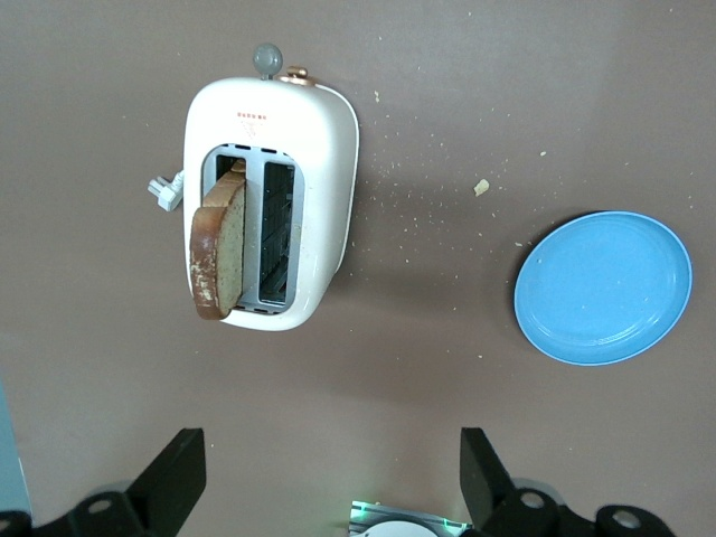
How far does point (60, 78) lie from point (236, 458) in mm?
578

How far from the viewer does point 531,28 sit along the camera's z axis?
0.438m

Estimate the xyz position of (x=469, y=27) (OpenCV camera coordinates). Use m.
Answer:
(0.111, -0.254, 0.444)

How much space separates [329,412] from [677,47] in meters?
0.601

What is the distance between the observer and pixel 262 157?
35.6 cm

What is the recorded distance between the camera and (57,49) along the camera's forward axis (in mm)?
492

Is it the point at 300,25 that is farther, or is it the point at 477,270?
the point at 477,270

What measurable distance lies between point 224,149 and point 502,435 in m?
0.533

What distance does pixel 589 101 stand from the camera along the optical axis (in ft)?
1.498

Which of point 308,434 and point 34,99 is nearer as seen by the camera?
point 34,99

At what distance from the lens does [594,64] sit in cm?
44.4

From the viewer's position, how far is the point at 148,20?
47.1cm

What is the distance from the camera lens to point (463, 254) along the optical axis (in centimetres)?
53.1

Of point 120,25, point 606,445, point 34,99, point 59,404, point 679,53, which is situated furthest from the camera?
point 59,404

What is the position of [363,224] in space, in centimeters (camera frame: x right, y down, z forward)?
(0.2, -6.0, 53.1)

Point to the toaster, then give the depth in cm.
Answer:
(274, 207), 40.1 cm

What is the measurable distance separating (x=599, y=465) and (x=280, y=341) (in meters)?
0.495

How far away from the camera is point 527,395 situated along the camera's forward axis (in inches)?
23.40
